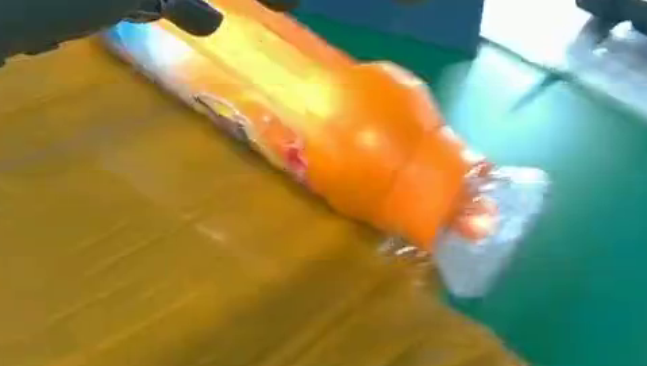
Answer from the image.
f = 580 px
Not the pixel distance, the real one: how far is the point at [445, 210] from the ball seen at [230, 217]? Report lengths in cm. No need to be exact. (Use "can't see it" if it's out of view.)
can't see it
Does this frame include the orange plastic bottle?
yes
